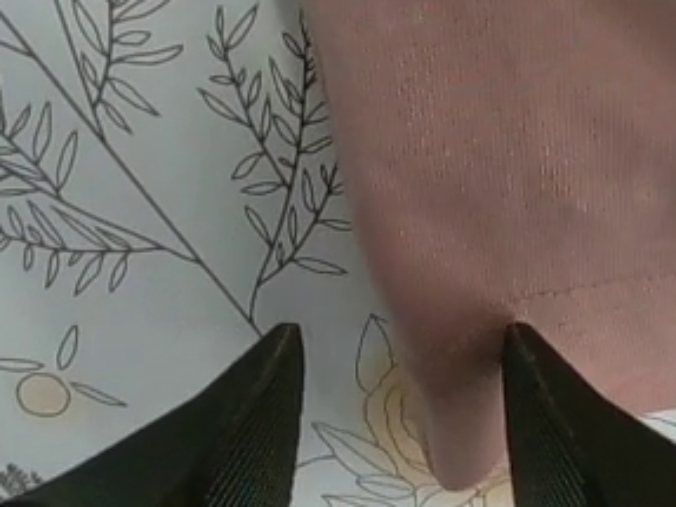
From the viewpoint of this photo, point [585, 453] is 9.0 centimeters away.
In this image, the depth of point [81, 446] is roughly 16.9 centimeters.
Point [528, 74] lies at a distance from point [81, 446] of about 10.1 centimeters.
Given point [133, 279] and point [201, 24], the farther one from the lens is point [133, 279].
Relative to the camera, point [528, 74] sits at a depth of 13.2 centimeters.
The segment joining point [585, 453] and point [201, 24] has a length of 7.9 centimeters.
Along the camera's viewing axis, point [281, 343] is 13.3 centimeters out.
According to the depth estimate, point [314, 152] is 14.1 centimeters from the camera.
